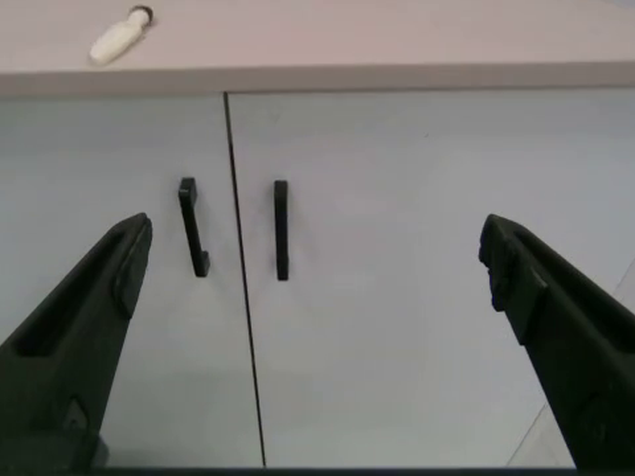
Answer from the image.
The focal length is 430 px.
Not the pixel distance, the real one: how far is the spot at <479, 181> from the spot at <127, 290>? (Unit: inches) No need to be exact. About 13 in apart.
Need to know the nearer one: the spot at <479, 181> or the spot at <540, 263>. It looks like the spot at <540, 263> is nearer.
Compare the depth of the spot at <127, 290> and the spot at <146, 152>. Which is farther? the spot at <146, 152>
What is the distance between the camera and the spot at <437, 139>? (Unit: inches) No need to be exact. Roughly 14 in from the viewpoint.
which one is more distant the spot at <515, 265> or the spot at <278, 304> The farther one is the spot at <278, 304>.
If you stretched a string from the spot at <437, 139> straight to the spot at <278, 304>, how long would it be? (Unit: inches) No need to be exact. ~9 in
